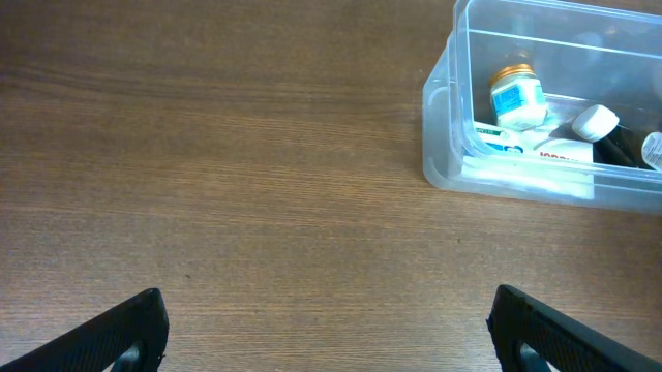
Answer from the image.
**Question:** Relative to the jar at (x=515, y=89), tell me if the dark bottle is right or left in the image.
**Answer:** right

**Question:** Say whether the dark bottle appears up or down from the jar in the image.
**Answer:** down

